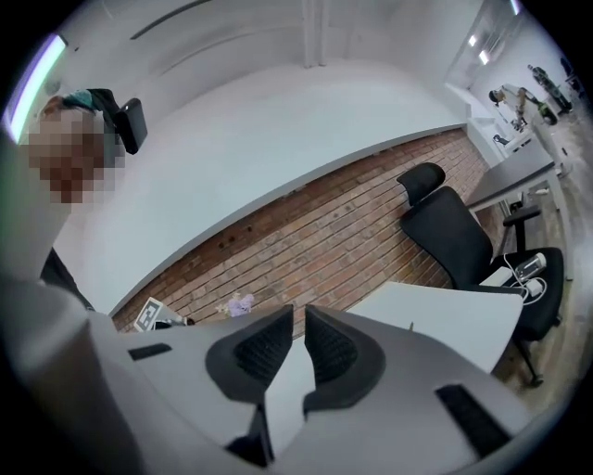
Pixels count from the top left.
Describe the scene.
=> This is a wide, fisheye view of a bright indoor space with pale walls and a long white surface above reddish-brown brickwork. A black chair with white items and a cable on its seat is on the right, and a person with a blurred face is at the upper left. The dark jaws of a gripper are at the bottom of the view.
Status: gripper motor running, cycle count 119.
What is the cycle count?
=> The cycle count is 119.
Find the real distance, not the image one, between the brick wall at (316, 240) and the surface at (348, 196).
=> Approx. 33.4 cm
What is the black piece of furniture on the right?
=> An office chair
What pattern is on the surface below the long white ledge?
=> It has a reddish-brown brick pattern with visible joint lines.
